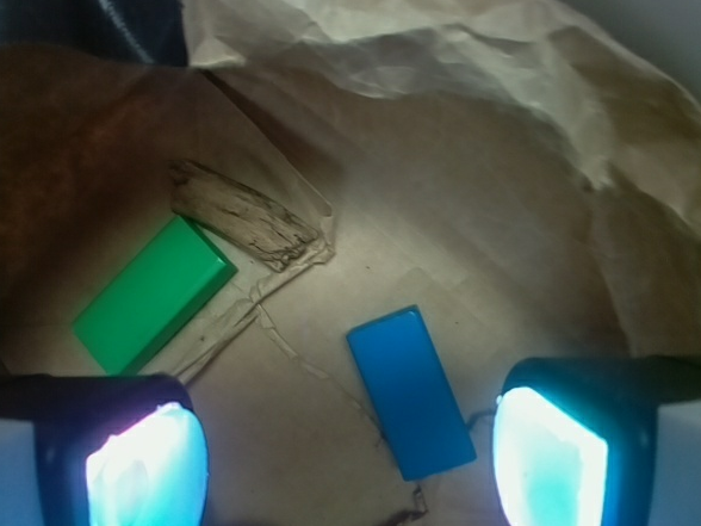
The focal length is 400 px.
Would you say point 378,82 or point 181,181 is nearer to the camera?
point 378,82

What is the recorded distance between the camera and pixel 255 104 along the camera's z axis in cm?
16.1

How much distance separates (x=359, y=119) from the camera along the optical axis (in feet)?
0.502

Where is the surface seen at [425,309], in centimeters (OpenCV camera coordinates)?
(3.1, 1.9, 16.6)

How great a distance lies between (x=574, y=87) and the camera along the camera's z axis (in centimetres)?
7.1

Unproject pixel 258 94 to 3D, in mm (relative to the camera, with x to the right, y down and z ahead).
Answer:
(-38, -70, 161)

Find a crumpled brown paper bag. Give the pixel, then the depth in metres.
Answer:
(465,65), 0.068 metres

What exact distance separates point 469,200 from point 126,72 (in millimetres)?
138

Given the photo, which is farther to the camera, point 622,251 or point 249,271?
point 249,271

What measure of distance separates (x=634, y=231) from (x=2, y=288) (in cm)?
23.3

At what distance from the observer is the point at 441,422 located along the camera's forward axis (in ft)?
0.499

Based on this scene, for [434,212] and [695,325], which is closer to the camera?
[695,325]

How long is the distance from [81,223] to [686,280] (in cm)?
20.5

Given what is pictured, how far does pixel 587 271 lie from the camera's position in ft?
0.473

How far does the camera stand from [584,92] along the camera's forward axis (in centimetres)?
7.2

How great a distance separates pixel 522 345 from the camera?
0.165 m

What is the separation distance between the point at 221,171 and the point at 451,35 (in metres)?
0.119

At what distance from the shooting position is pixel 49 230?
0.159 m
